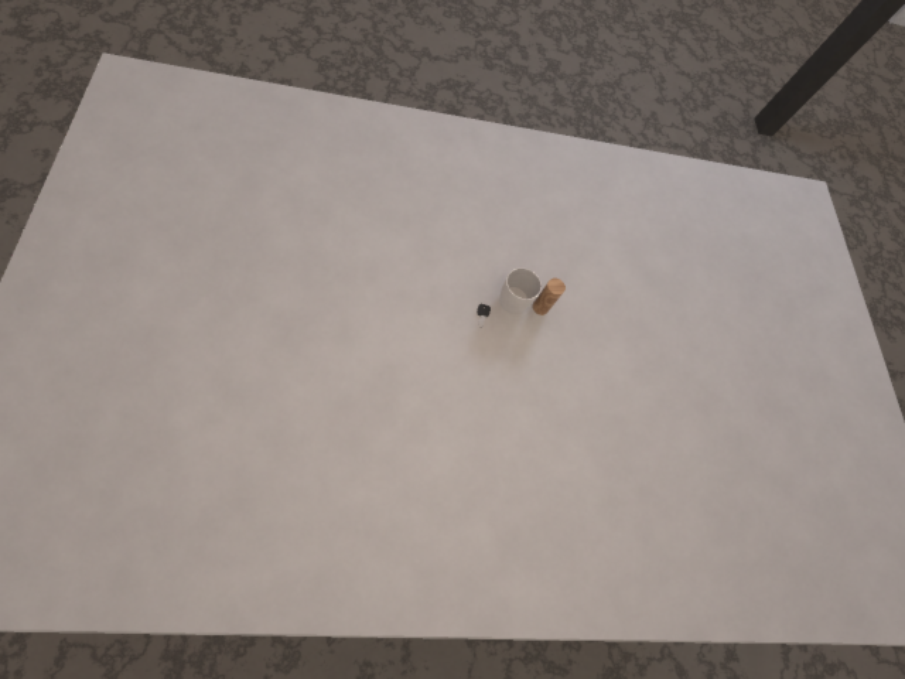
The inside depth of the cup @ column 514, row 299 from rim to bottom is 0.047 m.
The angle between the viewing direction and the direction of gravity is 26 degrees.
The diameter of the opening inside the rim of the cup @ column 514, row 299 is 0.048 m.
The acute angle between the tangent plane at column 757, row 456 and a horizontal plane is 0 degrees.
